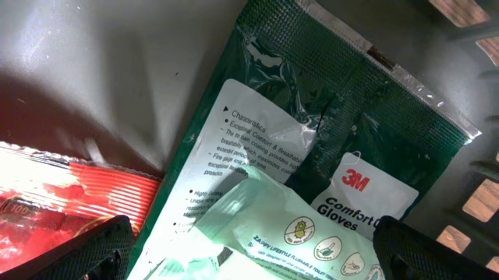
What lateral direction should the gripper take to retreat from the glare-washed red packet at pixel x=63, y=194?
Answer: right
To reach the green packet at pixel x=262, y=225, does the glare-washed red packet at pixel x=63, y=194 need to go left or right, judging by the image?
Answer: right
